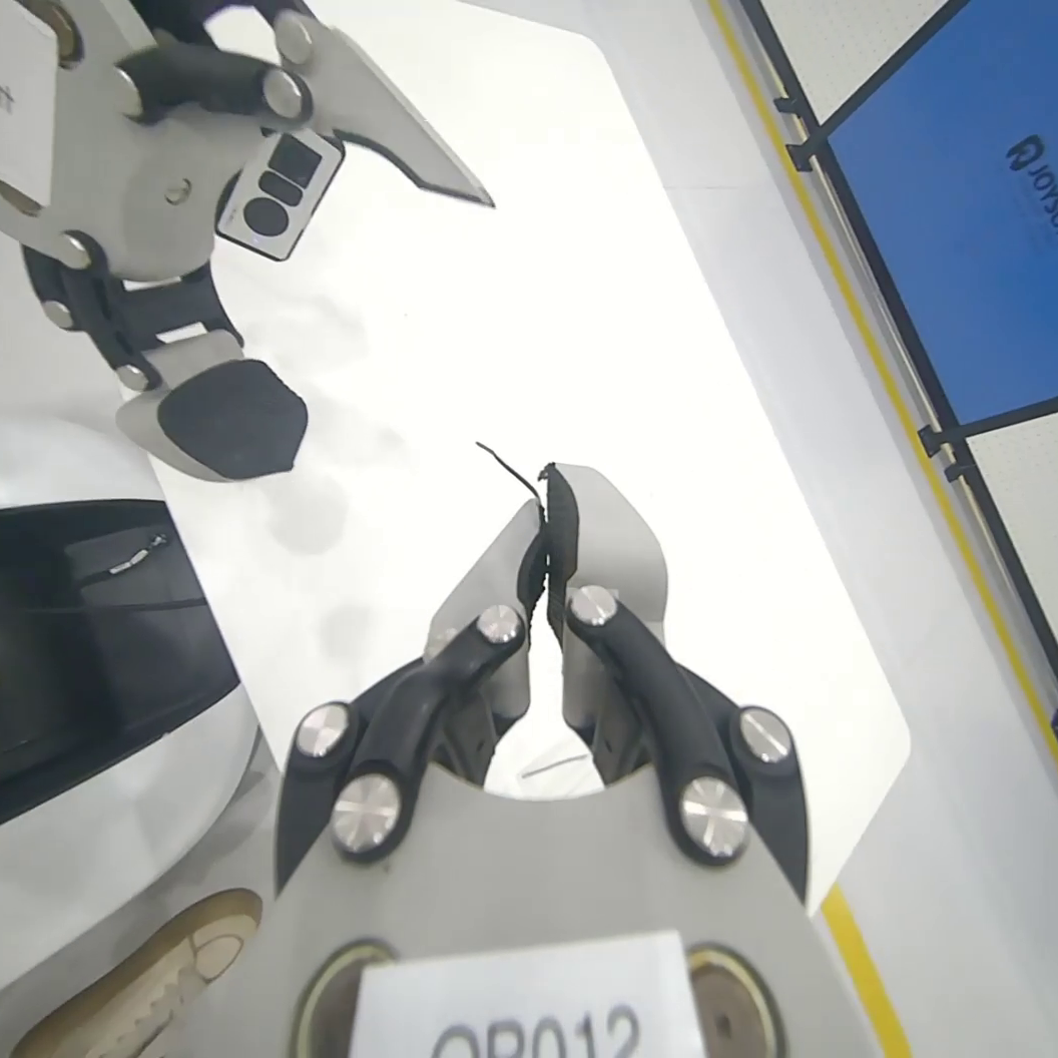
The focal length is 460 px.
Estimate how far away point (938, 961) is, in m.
1.36
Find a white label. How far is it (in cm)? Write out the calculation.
Location: (621, 997)
Edge pixels: (359, 995), (691, 995)
Apparent size = 691 - 359 = 332 px
True size: about 3.3 cm
Distance = focal length * true size / apparent size = 460 * 3.3 / 332 = 4.6 cm
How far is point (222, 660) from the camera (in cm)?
58.6
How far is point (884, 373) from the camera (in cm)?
188.6
